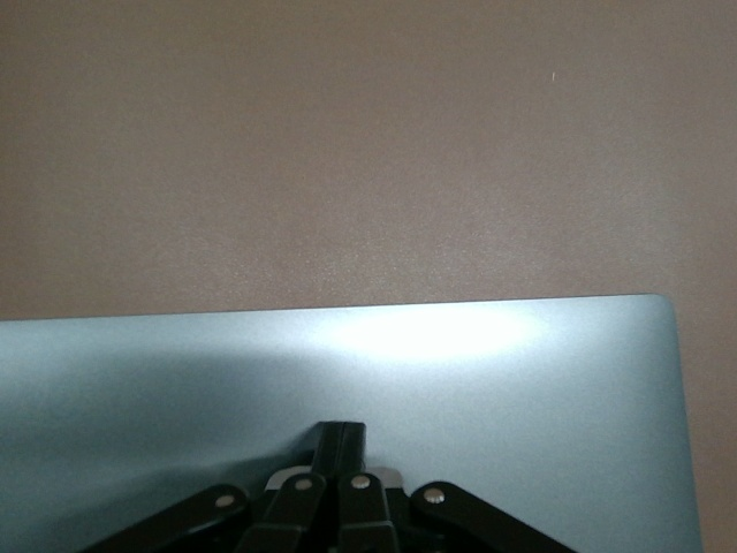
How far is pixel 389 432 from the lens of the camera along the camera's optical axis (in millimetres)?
166

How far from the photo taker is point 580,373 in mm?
186

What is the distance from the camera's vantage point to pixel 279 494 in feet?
0.371

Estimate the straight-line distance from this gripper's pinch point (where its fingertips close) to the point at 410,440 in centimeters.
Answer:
2.5

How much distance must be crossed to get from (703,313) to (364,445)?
17.2cm

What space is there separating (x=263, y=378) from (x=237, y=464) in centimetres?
3.0

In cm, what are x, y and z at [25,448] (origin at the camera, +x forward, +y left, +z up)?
(14.2, 11.1, -5.4)

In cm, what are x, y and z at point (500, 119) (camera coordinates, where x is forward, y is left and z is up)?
(19.8, -5.7, 7.2)

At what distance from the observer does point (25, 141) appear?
0.520 ft

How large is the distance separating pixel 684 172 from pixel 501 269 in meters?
0.111

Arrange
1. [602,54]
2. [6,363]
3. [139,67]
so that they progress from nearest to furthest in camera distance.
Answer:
[6,363], [139,67], [602,54]

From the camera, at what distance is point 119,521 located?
14.5 centimetres

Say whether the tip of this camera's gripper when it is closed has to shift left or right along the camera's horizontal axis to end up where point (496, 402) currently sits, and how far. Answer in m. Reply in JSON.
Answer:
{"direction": "right", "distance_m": 0.060}

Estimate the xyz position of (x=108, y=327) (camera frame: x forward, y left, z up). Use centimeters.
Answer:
(15.2, 9.0, -1.6)

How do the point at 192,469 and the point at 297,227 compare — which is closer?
the point at 192,469

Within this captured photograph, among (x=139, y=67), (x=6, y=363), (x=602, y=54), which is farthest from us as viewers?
(x=602, y=54)

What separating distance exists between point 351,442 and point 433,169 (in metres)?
0.113

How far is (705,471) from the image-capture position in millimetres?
197

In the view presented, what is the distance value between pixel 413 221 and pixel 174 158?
96mm

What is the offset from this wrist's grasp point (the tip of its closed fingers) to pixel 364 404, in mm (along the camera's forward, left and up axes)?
(1, -8, 17)

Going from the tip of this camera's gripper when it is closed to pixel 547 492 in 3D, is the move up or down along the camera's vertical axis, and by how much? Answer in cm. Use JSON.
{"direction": "down", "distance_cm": 2.1}

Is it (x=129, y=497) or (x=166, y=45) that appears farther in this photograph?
(x=166, y=45)

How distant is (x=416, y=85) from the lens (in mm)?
191

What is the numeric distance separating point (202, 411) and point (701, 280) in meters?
0.226

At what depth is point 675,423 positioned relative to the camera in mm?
192

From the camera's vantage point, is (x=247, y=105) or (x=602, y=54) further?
(x=602, y=54)

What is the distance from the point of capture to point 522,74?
0.664 ft
